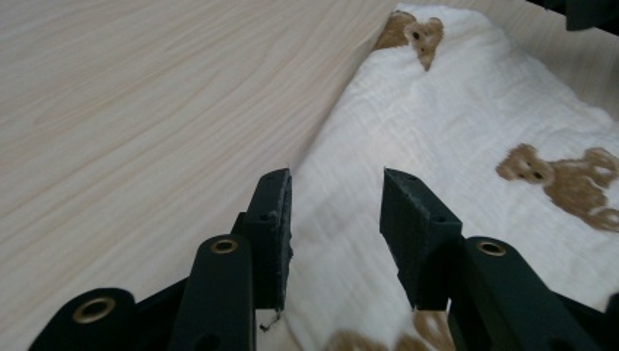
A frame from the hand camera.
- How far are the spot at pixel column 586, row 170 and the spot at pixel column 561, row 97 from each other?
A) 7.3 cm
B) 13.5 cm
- A
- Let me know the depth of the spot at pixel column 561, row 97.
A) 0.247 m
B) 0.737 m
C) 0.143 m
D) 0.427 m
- A
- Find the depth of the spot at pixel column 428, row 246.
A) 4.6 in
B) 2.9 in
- B
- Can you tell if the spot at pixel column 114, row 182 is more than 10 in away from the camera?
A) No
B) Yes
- A
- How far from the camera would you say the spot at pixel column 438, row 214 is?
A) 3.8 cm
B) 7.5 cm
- B
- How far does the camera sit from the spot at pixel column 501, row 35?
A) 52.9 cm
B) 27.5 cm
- B
